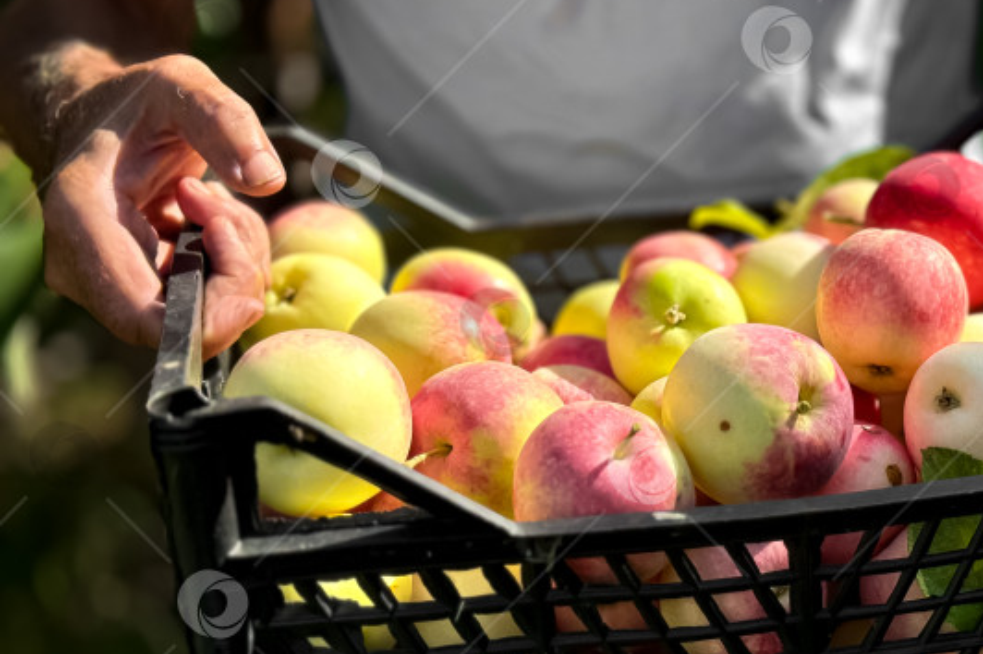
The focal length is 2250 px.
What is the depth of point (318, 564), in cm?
77.2
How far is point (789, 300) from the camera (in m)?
1.015
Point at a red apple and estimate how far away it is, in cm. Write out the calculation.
Position in the image: (758, 412)
Edge pixels: (671, 372), (845, 453)
Size in pixels = sqrt((845 - 671)**2 + (453 - 372)**2) = 192 px
Actual size ~ 7.6 cm
Depth = focal length * actual size / size in pixels = 2250 * 7.6 / 192 = 89.1 cm
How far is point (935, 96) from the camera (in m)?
1.261
